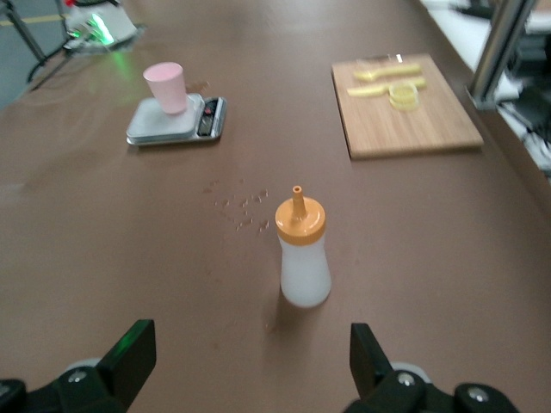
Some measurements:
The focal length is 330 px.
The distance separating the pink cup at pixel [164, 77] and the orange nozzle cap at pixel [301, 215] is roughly 48 centimeters.
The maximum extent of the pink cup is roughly 10 centimeters.
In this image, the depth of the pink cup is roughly 66 centimeters.
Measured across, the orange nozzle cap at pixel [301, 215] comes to 6 centimeters.
